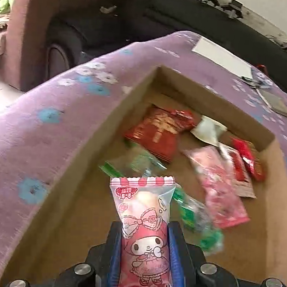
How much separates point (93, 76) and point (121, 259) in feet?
0.742

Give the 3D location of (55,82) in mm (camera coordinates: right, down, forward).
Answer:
(-105, -76, 240)

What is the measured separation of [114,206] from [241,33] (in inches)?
62.15

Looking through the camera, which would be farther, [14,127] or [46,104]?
[46,104]

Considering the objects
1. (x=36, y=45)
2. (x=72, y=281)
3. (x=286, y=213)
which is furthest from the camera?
(x=36, y=45)

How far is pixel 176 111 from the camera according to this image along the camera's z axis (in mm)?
254

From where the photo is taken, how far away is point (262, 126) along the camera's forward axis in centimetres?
28.2

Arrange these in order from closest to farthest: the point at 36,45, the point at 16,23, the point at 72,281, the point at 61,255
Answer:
the point at 72,281 < the point at 61,255 < the point at 16,23 < the point at 36,45

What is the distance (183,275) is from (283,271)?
151 mm

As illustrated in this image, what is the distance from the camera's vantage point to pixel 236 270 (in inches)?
6.06

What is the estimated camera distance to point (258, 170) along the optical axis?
24.9cm

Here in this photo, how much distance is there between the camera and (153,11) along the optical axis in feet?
4.515

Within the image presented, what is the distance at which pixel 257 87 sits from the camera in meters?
0.524

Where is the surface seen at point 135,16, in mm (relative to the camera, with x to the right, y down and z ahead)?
(-60, -938, 1408)

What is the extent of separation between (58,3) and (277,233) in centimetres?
141.1

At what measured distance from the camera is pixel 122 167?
17.4cm

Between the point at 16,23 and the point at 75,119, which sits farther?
the point at 16,23

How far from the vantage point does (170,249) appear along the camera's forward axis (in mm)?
101

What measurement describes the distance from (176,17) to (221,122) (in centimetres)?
138.0

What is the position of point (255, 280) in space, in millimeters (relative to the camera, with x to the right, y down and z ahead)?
(106, 123, 153)

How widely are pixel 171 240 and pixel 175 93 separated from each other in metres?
0.233

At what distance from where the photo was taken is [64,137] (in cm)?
18.6

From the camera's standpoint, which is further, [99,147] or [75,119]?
[75,119]
